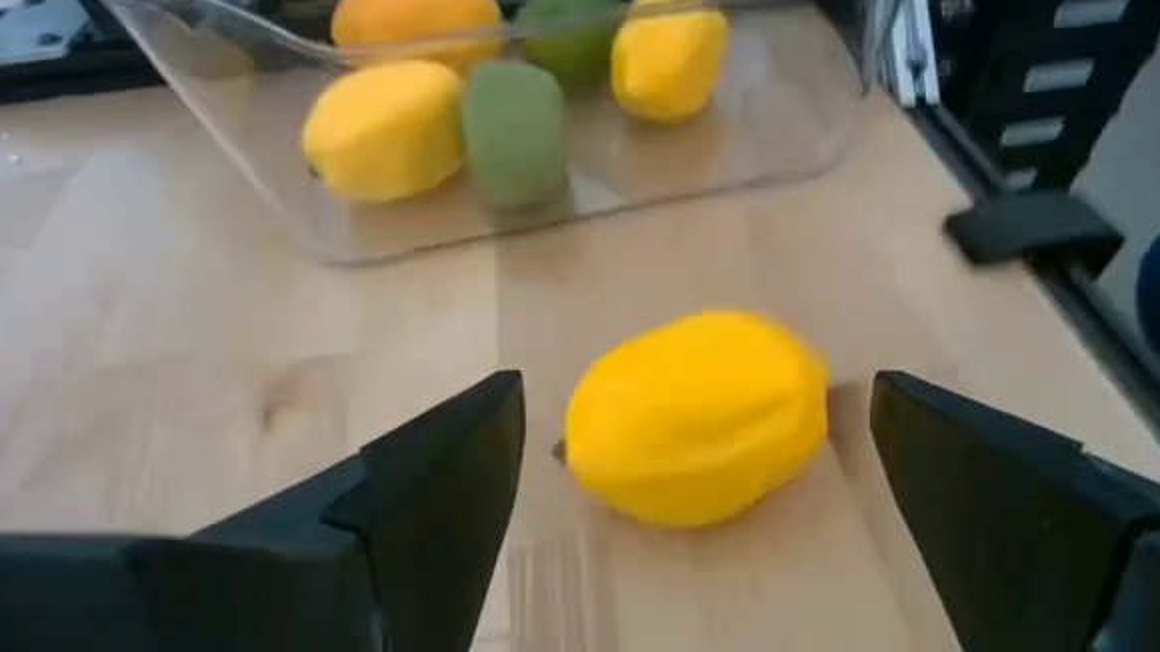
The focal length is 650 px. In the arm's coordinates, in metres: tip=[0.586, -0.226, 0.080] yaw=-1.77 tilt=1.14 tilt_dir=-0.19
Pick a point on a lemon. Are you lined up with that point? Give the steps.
Lemon: at (699, 419)
Going straight down, the gripper lands at: (695, 593)
Offset right in the picture ≈ 0.001 m
Offset up in the picture ≈ 0.024 m
Picture right, in the arm's axes = (cos(yaw), sin(yaw)) = (cos(-1.77), sin(-1.77)) = (-0.198, -0.980)
Picture up, in the arm's axes = (-sin(yaw), cos(yaw)) = (0.980, -0.198)
Move = offset right · picture right + offset up · picture up = 0.001 · (-0.198, -0.980) + 0.024 · (0.980, -0.198) = (0.023, -0.006) m
Goal = tip + move = (0.586, -0.226) + (0.023, -0.006) = (0.609, -0.232) m
Length of the move = √(0.023² + (-0.006)²) = 0.024 m
Lined up (within 0.02 m)? 0.024 ≥ 0.02, so no
